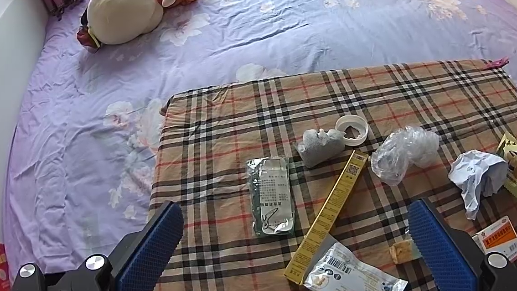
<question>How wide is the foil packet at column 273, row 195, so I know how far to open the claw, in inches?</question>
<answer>1.7 inches</answer>
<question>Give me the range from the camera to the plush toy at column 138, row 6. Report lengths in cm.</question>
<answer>81.6 centimetres</answer>
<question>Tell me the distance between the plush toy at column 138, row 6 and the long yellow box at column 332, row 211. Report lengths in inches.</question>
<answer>37.5 inches</answer>
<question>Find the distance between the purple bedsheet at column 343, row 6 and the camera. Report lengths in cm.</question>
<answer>95.7 centimetres</answer>
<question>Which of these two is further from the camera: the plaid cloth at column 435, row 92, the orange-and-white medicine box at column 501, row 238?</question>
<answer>the plaid cloth</answer>
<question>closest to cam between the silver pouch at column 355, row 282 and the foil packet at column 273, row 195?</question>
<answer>the silver pouch</answer>
